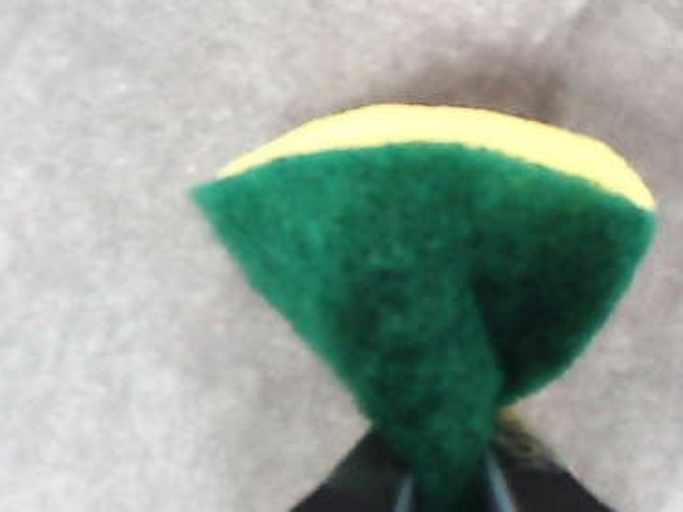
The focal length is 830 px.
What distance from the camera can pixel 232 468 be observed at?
0.152 meters

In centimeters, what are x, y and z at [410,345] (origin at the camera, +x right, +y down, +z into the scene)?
(0.9, 1.2, 11.0)

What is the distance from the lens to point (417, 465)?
10.5 cm

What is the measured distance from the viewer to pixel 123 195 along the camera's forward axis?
15.0cm

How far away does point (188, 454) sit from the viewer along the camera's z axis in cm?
15.4

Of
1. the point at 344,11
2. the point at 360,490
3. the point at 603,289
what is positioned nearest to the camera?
the point at 360,490

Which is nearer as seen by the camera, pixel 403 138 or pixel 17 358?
pixel 403 138

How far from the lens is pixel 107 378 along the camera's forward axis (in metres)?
0.155

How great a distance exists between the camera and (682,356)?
0.136m

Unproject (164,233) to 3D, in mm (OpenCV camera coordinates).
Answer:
(-31, -4, 150)

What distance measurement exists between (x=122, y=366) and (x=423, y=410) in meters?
0.067

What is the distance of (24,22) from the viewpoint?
149 millimetres

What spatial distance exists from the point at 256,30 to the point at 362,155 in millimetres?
41

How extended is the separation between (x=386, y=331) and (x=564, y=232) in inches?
1.12

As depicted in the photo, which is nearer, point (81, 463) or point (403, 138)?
point (403, 138)

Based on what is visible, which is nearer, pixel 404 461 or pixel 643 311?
pixel 404 461

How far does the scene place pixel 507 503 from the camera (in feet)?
0.301

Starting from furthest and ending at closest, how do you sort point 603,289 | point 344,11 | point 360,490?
1. point 344,11
2. point 603,289
3. point 360,490

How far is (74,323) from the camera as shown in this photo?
6.09 inches

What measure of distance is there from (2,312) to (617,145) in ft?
0.366

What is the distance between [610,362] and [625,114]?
42 millimetres

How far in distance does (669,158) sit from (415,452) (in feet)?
0.219

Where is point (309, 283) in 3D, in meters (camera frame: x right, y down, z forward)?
(-0.004, 0.004, 0.117)
